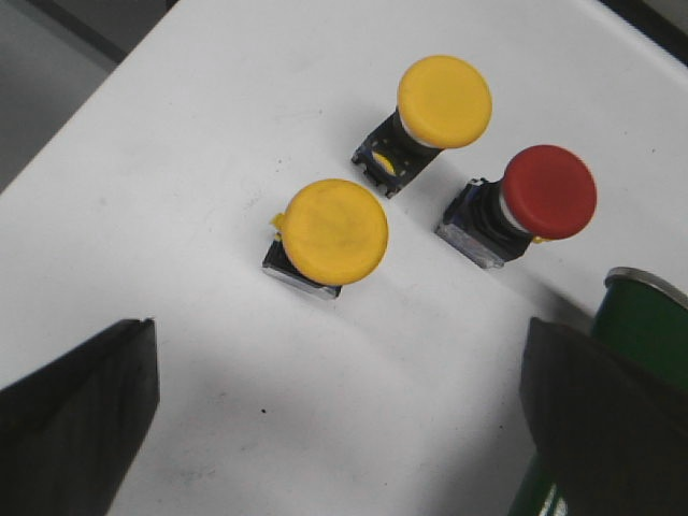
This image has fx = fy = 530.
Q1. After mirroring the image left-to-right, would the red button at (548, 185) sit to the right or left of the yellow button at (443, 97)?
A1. Left.

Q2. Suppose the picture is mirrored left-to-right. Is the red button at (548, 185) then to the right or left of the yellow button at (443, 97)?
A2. Left.

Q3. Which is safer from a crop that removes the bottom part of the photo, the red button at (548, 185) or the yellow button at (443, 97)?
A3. The yellow button.

